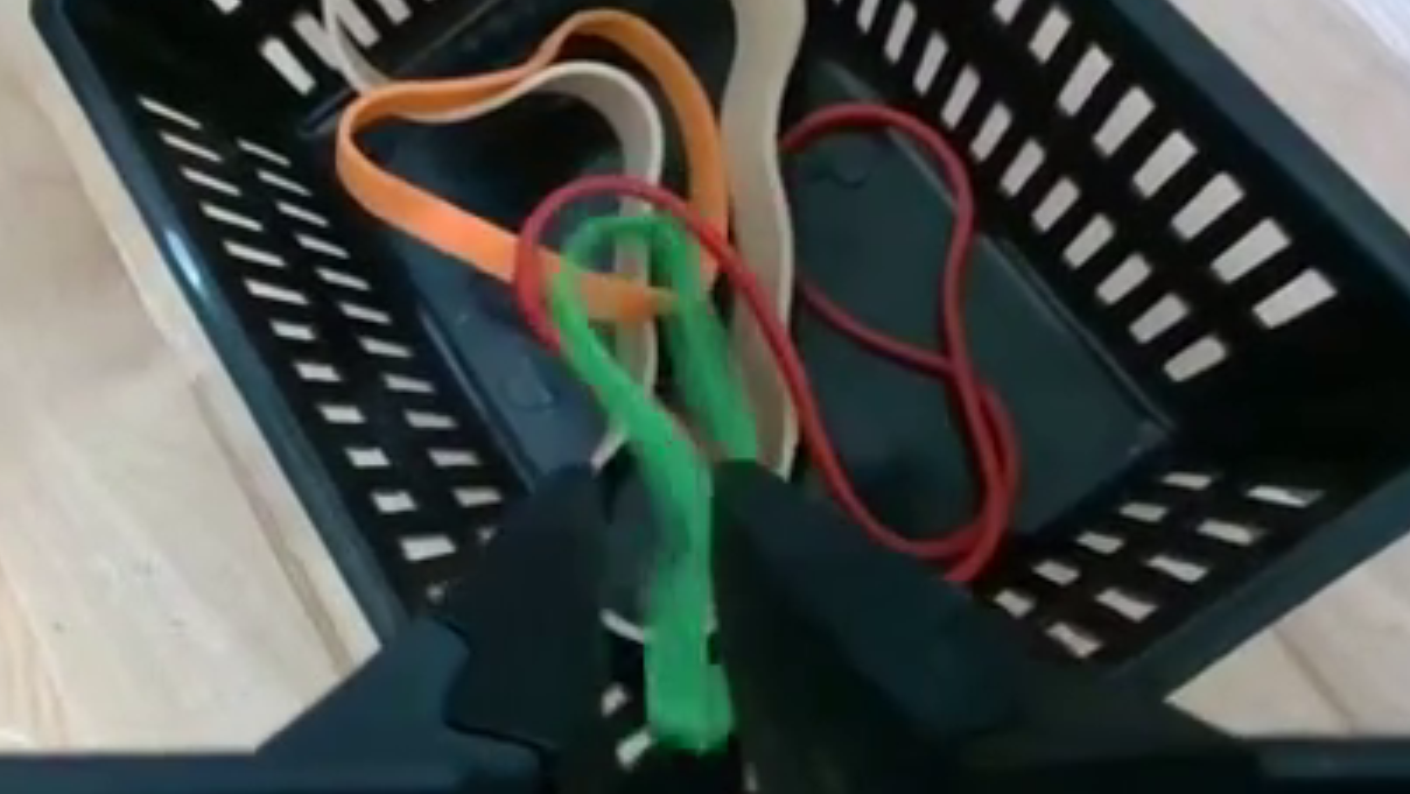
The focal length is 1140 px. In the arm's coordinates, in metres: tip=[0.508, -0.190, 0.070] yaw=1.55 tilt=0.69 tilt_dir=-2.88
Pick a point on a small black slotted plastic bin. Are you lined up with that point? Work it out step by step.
Small black slotted plastic bin: pixel (1373, 341)
Going straight down, the gripper lands at: (709, 554)
Error right in the picture: about 0.073 m
Error up in the picture: about 0.016 m
Picture right, in the arm's axes = (cos(yaw), sin(yaw)) = (cos(1.55), sin(1.55)) = (0.021, 1.000)
Picture up, in the arm's axes = (-sin(yaw), cos(yaw)) = (-1.000, 0.021)
Move = error right * picture right + error up * picture up = 0.073 * (0.021, 1.000) + 0.016 * (-1.000, 0.021) = (-0.014, 0.073) m
Target = tip + move = (0.508, -0.190) + (-0.014, 0.073) = (0.494, -0.117) m
Distance to move = sqrt((-0.014)^2 + 0.073^2) = 0.074 m
Lined up (within 0.02 m)? 0.074 >= 0.02, so no
